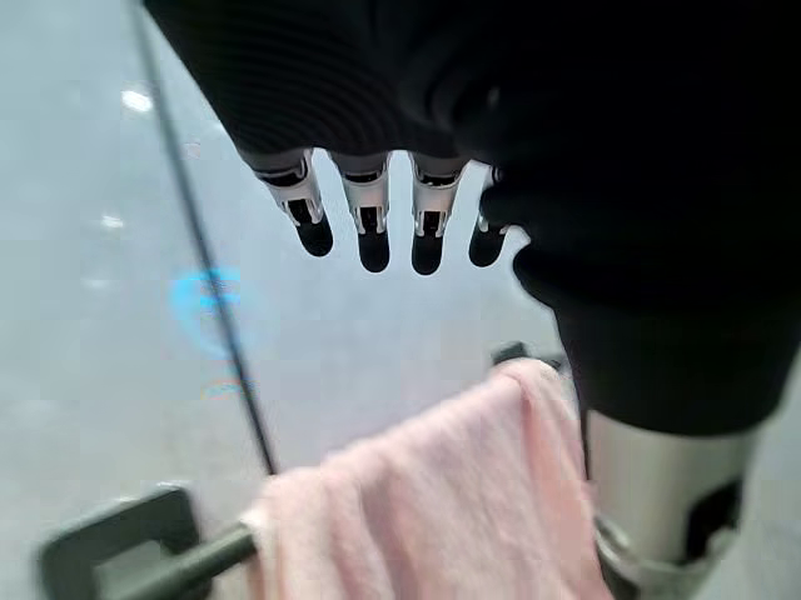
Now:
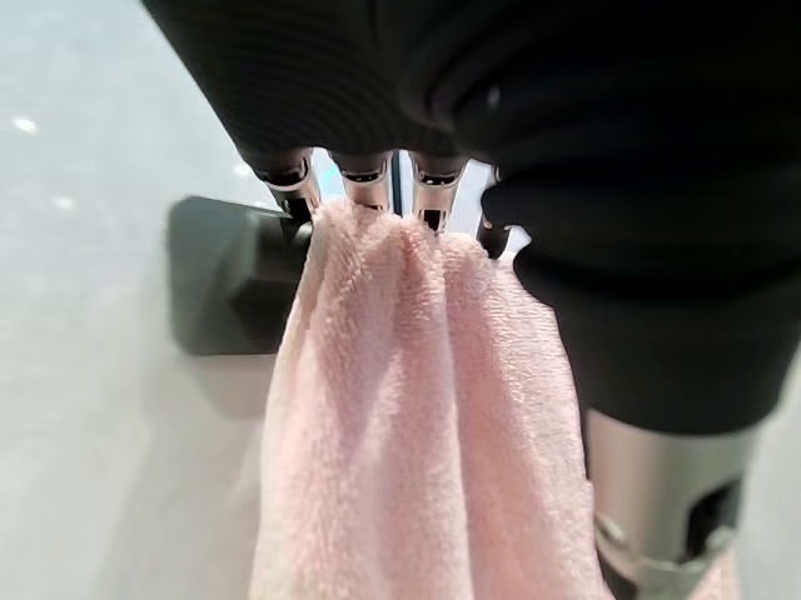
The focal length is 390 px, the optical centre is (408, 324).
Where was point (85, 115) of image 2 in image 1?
out of view
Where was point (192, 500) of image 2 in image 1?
out of view
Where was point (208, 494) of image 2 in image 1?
out of view
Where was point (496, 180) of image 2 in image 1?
on the gripper
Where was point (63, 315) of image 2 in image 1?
out of view
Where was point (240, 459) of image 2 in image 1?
out of view
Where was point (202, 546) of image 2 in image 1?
out of view
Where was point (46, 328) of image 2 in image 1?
out of view
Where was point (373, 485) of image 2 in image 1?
out of view
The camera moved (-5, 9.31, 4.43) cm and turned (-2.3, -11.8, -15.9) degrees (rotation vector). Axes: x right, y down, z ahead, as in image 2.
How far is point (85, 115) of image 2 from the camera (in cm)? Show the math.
In image 1: out of view, so can't triangulate
Estimated depth ≈ 18.8 cm
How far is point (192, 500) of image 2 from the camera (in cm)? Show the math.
In image 1: out of view, so can't triangulate
Estimated depth ≈ 19.3 cm
